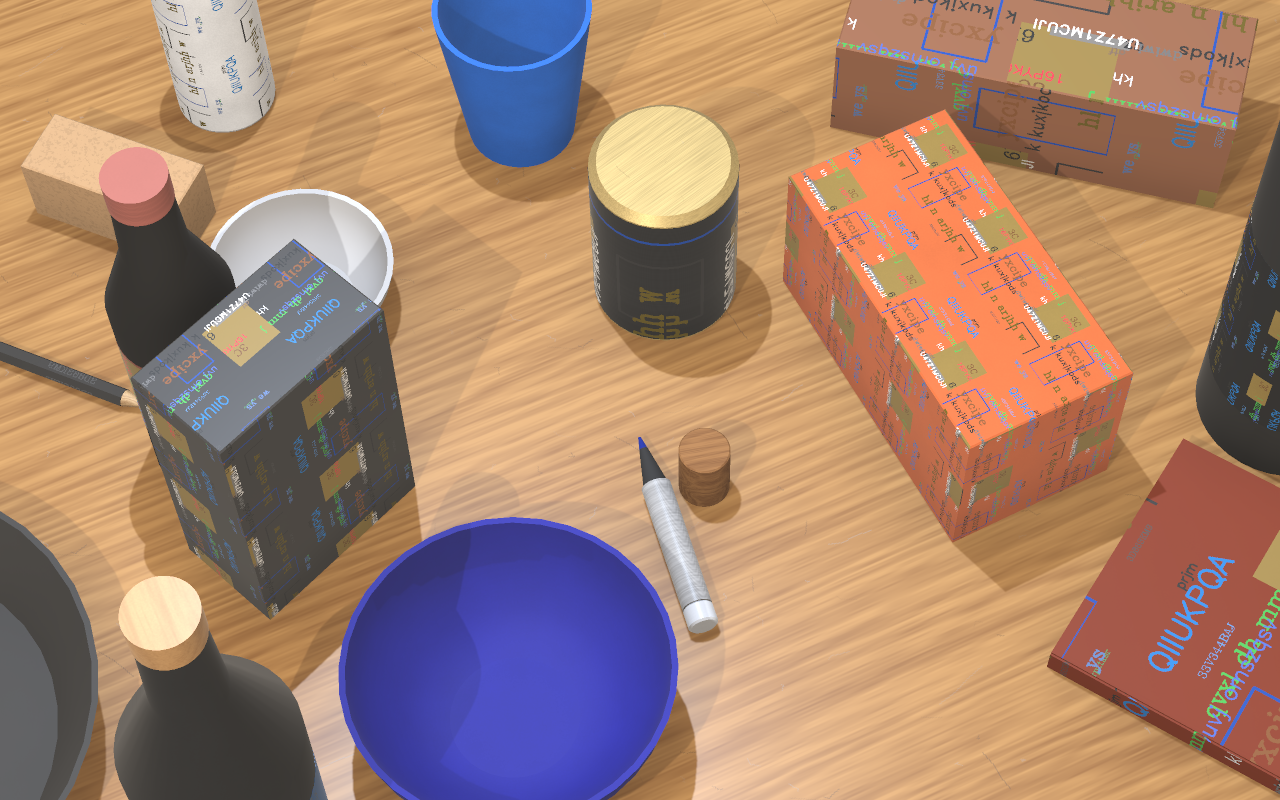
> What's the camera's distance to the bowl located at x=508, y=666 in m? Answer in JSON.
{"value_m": 1.27}
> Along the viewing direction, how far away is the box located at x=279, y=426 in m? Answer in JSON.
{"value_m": 1.18}
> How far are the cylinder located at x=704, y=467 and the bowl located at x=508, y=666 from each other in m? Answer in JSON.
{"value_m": 0.14}
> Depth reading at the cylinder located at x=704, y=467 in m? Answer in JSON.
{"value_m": 1.29}
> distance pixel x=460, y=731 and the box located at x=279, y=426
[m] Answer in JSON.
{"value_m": 0.18}
